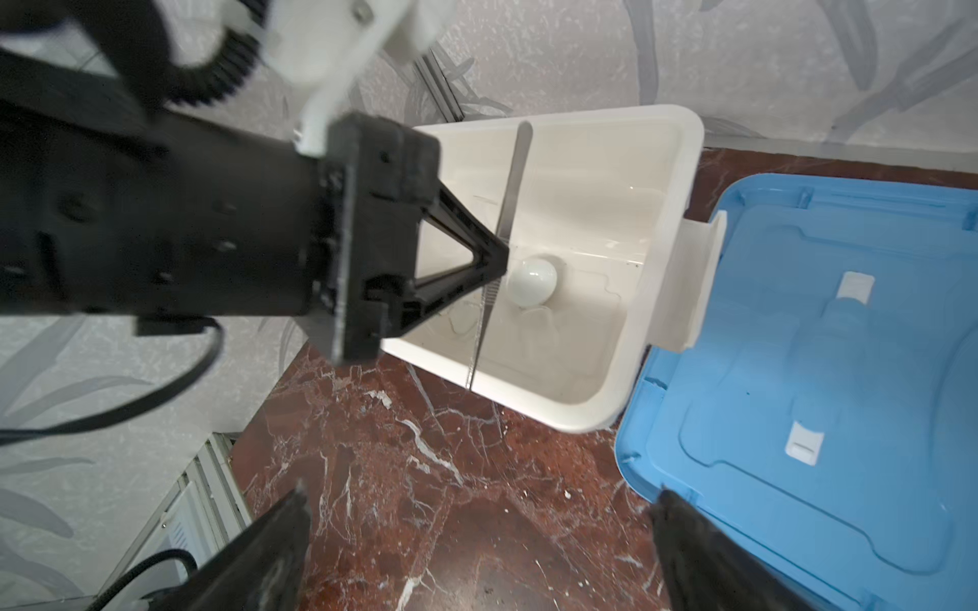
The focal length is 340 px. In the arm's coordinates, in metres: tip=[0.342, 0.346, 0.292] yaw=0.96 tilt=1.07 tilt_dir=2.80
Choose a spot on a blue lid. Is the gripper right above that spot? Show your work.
Blue lid: at (806, 425)
Where the gripper would land: (609, 521)
Gap right in the image ≈ 0.164 m
Gap up in the image ≈ 0.059 m
Image right, in the arm's axes = (cos(yaw), sin(yaw)) = (cos(0.96), sin(0.96)) = (0.574, 0.819)
Image up, in the arm's axes = (-sin(yaw), cos(yaw)) = (-0.819, 0.574)
Move = gap right × image right + gap up × image up = 0.164 × (0.574, 0.819) + 0.059 × (-0.819, 0.574) = (0.046, 0.168) m
New position = tip + move = (0.342, 0.346) + (0.046, 0.168) = (0.388, 0.514) m
Distance to move = √(0.046² + 0.168²) = 0.174 m
Lined up (within 0.02 m)? 0.174 ≥ 0.02, so no
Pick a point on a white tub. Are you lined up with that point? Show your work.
White tub: at (609, 174)
Where the gripper would land: (609, 521)
Gap right in the image ≈ 0.068 m
Gap up in the image ≈ 0.257 m
Image right, in the arm's axes = (cos(yaw), sin(yaw)) = (cos(0.96), sin(0.96)) = (0.574, 0.819)
Image up, in the arm's axes = (-sin(yaw), cos(yaw)) = (-0.819, 0.574)
Move = gap right × image right + gap up × image up = 0.068 × (0.574, 0.819) + 0.257 × (-0.819, 0.574) = (-0.171, 0.203) m
New position = tip + move = (0.342, 0.346) + (-0.171, 0.203) = (0.171, 0.549) m
Distance to move = √((-0.171)² + 0.203²) = 0.265 m
Lined up (within 0.02 m)? 0.265 ≥ 0.02, so no
